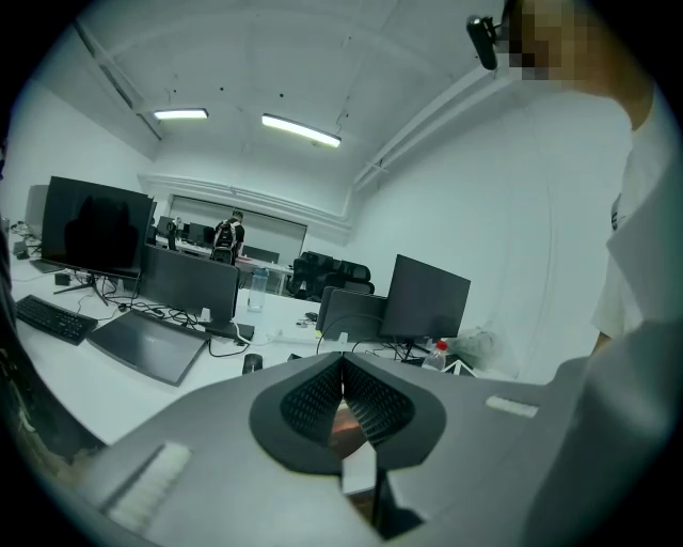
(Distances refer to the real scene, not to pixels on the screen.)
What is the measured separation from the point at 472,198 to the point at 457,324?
45.38 inches

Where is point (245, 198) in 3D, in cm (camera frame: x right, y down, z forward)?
(-198.7, -156.9, 292.5)

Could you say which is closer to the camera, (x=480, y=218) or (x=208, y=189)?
(x=480, y=218)

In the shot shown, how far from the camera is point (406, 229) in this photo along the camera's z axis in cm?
197.2

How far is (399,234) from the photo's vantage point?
2.075 meters

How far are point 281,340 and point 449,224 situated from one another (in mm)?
1685

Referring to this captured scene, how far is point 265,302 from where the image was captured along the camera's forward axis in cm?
98.3

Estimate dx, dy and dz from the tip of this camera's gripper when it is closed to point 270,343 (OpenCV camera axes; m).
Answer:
(-0.281, 0.223, 0.460)

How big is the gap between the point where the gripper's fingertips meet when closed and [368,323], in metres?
0.682

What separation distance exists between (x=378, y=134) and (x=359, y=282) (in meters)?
2.504

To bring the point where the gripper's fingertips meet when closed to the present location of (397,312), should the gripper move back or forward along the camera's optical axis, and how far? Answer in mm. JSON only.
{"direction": "forward", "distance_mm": 552}

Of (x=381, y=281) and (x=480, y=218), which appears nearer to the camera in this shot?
(x=480, y=218)

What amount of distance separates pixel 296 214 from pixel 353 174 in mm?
1597

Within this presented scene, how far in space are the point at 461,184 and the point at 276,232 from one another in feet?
11.350

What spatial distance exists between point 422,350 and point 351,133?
125.84 inches

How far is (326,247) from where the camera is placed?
3683 mm

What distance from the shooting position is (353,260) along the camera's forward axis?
3251 millimetres

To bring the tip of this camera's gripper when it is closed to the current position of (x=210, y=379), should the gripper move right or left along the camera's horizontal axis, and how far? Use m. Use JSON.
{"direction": "left", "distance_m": 0.345}

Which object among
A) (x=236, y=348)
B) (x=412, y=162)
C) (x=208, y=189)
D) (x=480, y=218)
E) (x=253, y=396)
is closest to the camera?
(x=253, y=396)

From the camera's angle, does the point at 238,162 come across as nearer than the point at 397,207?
No

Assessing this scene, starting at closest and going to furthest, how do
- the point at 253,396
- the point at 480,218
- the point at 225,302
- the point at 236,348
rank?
the point at 253,396 < the point at 236,348 < the point at 225,302 < the point at 480,218

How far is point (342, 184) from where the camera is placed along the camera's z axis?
3.373m

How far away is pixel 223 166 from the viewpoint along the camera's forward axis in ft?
8.724

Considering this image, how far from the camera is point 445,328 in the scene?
2.585ft

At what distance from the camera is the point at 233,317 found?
1.999 feet

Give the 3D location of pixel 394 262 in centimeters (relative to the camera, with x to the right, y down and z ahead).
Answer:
(71.4, -13.9, 207.1)

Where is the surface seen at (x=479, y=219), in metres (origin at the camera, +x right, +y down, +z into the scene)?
(1.167, -0.447, 1.067)
